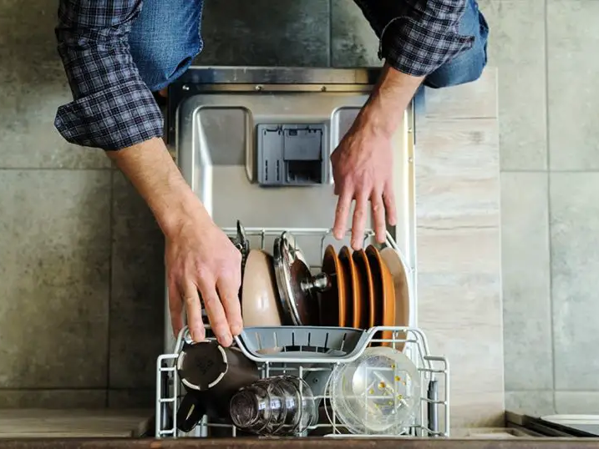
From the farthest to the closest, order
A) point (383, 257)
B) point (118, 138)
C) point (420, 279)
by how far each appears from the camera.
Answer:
point (420, 279)
point (383, 257)
point (118, 138)

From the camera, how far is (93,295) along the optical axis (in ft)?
5.35

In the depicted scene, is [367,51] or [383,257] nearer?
[383,257]

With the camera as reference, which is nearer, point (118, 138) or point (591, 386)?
point (118, 138)

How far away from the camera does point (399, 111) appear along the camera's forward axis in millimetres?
1258

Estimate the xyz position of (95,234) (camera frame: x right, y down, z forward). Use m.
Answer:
(-0.43, 0.02, 1.64)

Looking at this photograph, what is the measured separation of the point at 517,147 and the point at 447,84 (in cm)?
32

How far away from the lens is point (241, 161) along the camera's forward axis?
4.79ft

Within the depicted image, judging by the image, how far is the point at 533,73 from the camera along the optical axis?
1.74 m

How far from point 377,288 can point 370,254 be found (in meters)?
0.07

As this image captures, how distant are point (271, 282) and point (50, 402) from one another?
0.74 metres

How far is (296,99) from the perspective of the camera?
1.46 meters

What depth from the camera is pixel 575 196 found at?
1712 millimetres

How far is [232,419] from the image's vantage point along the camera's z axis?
853 mm

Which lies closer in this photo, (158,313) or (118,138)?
(118,138)

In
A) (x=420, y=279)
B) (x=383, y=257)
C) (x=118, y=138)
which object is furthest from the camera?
(x=420, y=279)

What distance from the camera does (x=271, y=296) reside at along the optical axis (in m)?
1.09

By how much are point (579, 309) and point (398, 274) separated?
0.70 m

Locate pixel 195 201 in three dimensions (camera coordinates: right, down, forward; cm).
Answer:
(-14, -3, 104)

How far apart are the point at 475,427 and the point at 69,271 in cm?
88

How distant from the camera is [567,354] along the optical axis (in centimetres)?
168

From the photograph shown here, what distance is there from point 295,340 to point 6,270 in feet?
2.97

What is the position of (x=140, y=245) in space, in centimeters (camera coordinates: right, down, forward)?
(-34, 5, 164)
